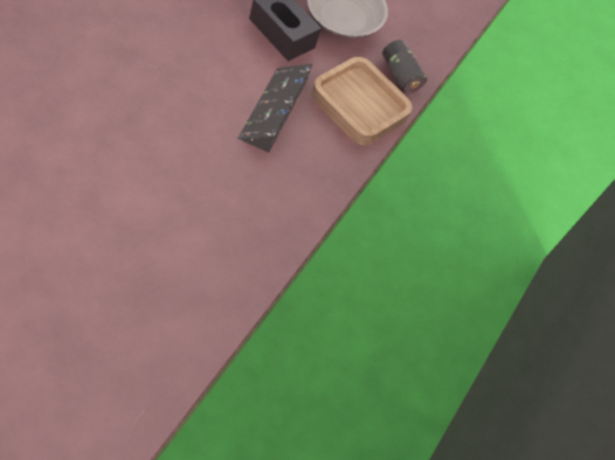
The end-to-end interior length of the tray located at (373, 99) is 9 cm.
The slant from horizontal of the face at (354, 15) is 0 degrees.
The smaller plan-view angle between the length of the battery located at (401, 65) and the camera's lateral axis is 66 degrees.
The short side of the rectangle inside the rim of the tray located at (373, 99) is 7 cm.
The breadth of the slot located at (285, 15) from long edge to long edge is 2 cm.
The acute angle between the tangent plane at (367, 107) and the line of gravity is 90 degrees.
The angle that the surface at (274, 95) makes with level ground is 38 degrees.
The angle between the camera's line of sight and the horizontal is 57 degrees.
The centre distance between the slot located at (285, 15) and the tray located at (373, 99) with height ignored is 14 cm.
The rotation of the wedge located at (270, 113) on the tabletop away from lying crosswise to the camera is 69 degrees.
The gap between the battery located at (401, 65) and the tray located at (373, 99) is 1 cm.
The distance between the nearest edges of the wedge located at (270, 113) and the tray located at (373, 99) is 1 cm.
